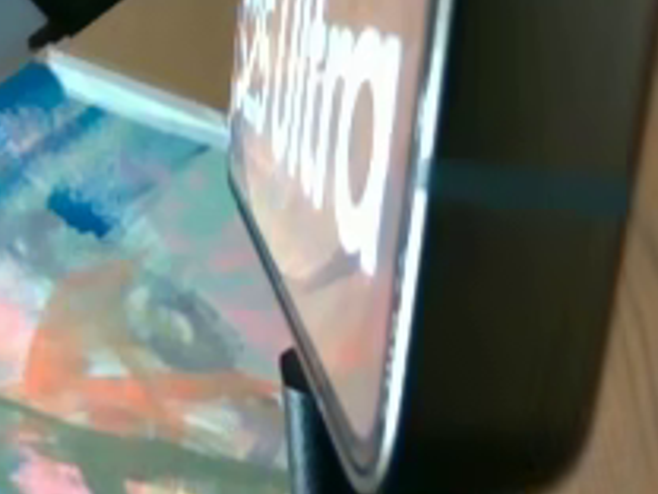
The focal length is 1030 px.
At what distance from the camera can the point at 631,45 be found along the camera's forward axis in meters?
0.048

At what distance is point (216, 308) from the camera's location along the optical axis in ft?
3.299

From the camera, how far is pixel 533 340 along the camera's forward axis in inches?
2.03

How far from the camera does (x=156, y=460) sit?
3.795 feet

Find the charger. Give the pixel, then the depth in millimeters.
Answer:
(314, 492), 85 millimeters

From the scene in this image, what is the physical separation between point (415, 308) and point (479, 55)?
0.042 ft

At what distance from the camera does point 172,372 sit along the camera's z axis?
1.065m

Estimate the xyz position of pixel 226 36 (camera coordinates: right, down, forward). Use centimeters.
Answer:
(-8.0, -16.3, 80.0)

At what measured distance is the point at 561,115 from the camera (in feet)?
0.161

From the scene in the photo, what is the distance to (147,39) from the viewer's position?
80.9cm

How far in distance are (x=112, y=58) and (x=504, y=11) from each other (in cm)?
80.5

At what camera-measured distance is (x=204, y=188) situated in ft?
2.994

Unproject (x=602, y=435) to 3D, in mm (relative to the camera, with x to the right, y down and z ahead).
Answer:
(138, 95, 517)
